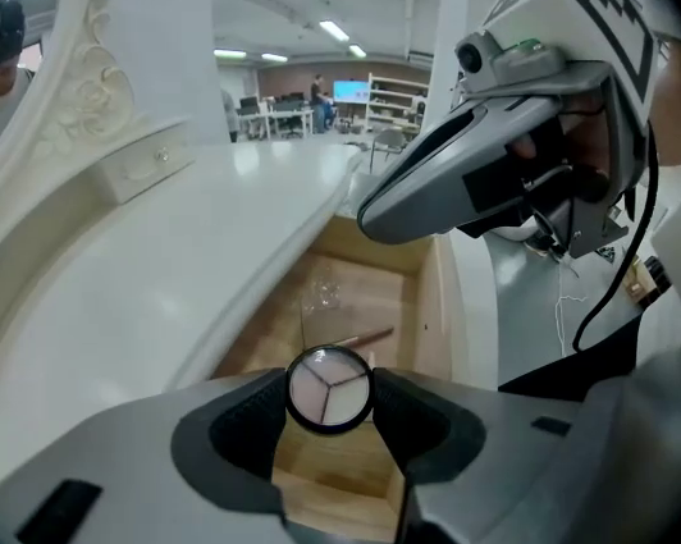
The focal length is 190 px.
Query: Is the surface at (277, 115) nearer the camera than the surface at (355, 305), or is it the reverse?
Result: surface at (355, 305)
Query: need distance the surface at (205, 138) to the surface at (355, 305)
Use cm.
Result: 61.4
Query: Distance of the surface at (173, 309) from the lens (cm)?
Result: 9.7
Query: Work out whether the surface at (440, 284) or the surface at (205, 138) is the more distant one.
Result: surface at (205, 138)
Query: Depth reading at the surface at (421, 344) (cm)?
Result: 20.1
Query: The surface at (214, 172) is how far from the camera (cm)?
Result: 24.5
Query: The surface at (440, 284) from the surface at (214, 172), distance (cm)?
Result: 34.8
